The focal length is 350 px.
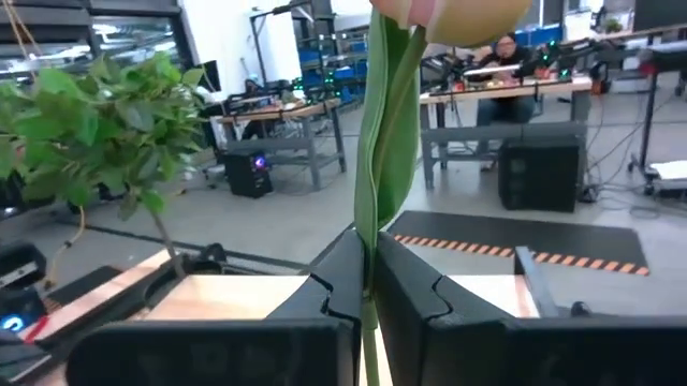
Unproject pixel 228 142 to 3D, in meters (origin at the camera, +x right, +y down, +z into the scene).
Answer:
(-1.280, -0.549, 3.924)

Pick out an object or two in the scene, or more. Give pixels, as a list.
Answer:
- pink bud flower [389, 139]

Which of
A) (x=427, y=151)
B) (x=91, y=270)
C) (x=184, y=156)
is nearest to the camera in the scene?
(x=184, y=156)

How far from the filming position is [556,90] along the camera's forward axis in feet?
8.002

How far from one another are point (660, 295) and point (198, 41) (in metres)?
4.690

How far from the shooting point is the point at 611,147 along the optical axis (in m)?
3.242

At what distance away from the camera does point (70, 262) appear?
9.207ft

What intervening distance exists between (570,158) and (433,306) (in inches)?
105.83

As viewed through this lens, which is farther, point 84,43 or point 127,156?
point 84,43

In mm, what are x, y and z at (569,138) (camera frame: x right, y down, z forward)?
(1540, -353, 2351)

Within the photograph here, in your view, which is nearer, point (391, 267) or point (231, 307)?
point (391, 267)

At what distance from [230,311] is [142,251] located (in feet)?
9.458

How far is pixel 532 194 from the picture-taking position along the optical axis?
8.137 ft

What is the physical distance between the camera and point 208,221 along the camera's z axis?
3216 millimetres

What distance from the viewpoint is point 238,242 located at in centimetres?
272.9

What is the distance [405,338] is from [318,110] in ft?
11.880

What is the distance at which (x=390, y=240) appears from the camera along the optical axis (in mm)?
99

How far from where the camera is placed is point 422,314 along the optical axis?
6.2 centimetres
